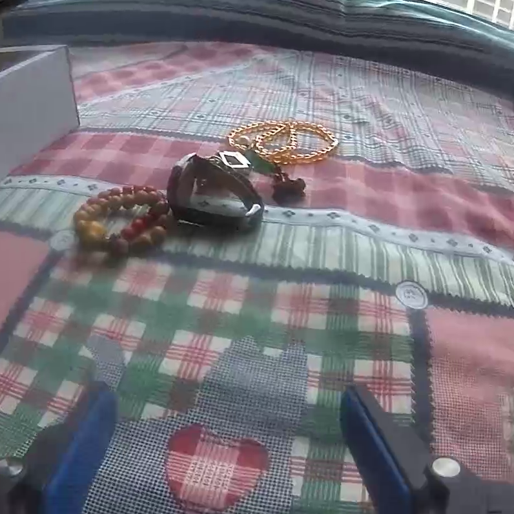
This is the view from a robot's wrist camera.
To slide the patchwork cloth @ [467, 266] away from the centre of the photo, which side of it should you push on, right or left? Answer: left
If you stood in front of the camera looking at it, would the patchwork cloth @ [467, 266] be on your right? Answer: no
